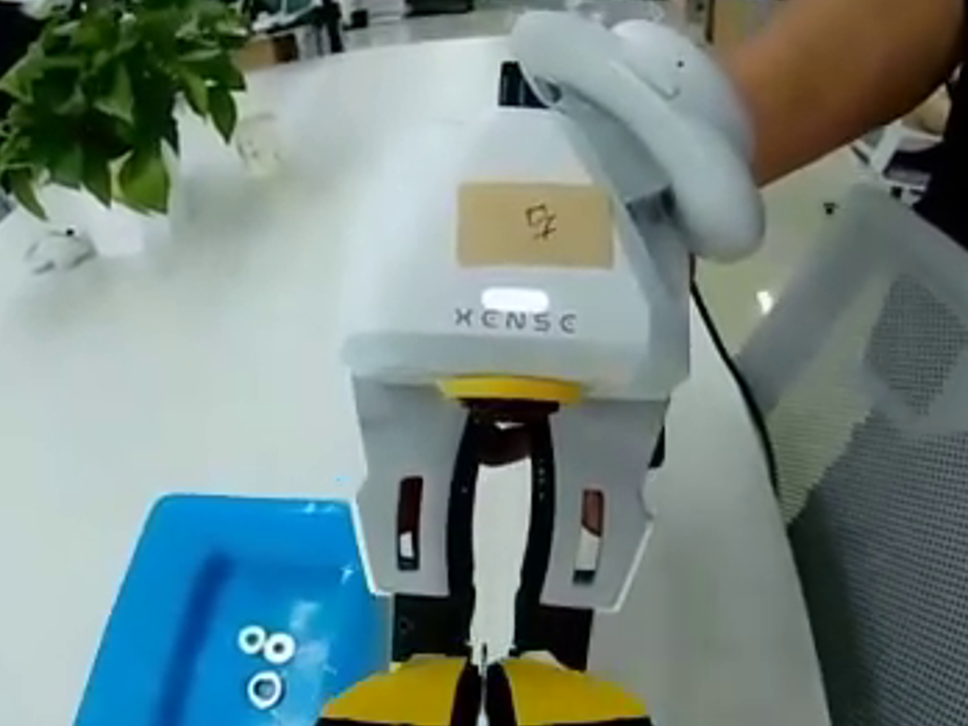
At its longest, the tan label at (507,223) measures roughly 2.5 centimeters.
